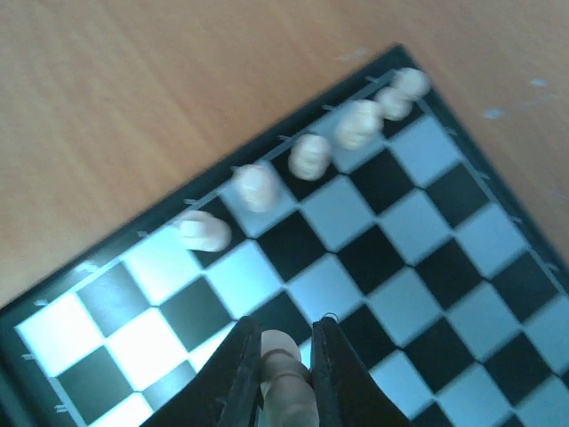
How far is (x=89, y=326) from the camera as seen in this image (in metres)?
0.183

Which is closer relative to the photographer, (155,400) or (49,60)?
(155,400)

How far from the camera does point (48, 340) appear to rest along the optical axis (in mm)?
182

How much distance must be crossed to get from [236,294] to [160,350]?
0.050m

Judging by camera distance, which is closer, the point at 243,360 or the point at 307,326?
the point at 243,360

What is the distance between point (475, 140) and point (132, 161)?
21.4cm

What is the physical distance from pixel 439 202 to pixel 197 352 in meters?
0.157

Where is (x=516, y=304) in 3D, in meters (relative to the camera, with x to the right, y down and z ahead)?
(0.131, 0.052, 0.194)

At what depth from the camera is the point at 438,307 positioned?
0.192m

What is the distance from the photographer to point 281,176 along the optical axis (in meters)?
0.195

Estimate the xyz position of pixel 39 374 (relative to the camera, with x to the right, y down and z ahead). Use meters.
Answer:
(-0.128, 0.085, 0.180)

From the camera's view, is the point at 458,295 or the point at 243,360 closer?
the point at 243,360

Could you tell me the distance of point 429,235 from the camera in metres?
0.196

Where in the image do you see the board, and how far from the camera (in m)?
(427, 267), 0.194 m

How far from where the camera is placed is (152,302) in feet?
0.609

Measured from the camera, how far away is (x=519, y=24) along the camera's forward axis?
23.1cm

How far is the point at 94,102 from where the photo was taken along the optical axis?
21.2 cm

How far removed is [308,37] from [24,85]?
17.8 cm
